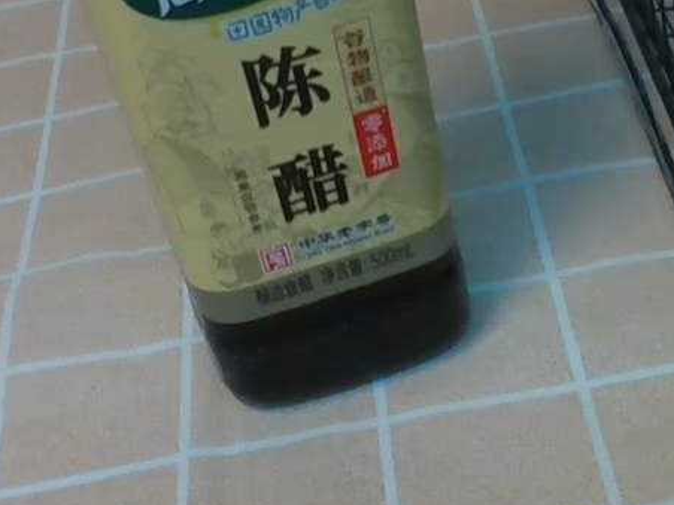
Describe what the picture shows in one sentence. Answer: A bottle of dark vinegar with a pale yellow Chinese label is on a tan surface with a grid of light lines, with part of a black wire object at the upper right.
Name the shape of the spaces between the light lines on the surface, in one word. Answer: Rectangular
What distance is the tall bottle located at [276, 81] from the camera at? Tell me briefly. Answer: Its depth is about 26.0 centimeters.
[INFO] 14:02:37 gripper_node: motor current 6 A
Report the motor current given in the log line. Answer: 6 A
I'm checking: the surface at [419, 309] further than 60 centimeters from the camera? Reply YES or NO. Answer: NO
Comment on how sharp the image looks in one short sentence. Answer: The image is slightly soft, but the large characters are still readable.
